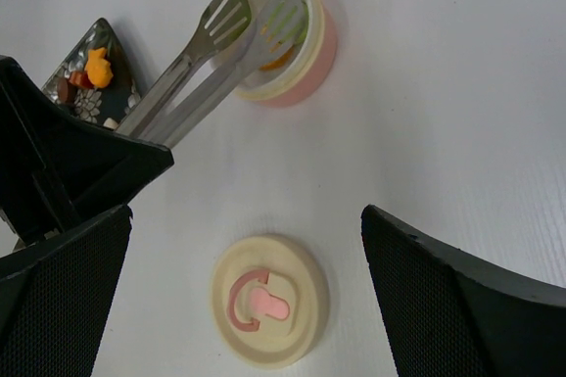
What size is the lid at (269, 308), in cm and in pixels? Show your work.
Actual span: about 11.4 cm
Edges: (269, 235), (269, 367)
Span in pixels = 367 - 235 = 132 px
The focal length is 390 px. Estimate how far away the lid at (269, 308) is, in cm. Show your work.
Distance = focal length * actual span / span in pixels = 390 * 11.4 / 132 = 33.7 cm
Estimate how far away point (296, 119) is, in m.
0.368
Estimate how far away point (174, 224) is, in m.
0.432
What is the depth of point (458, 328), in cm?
8.0
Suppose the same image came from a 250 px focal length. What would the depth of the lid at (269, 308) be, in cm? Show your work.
Distance = focal length * actual span / span in pixels = 250 * 11.4 / 132 = 21.6 cm
